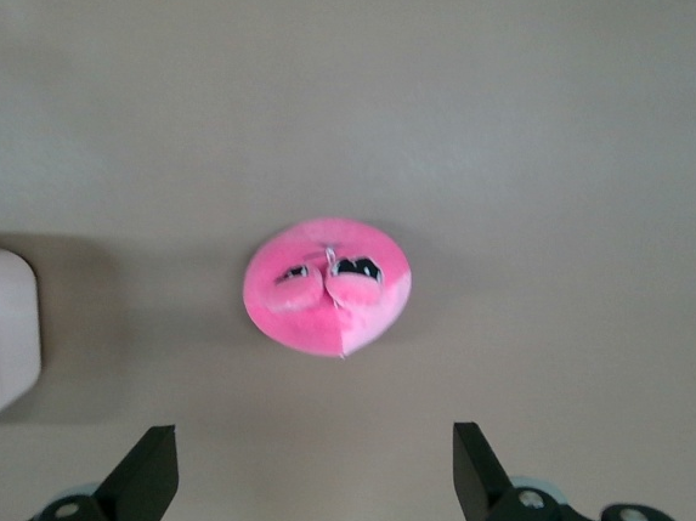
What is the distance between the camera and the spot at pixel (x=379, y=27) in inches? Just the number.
22
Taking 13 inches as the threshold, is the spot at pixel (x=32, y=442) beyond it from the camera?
yep
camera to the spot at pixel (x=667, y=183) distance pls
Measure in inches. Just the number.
23
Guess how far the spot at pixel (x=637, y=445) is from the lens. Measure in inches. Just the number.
25
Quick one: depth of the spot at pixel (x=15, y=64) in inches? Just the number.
23
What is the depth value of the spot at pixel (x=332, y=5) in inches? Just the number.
22
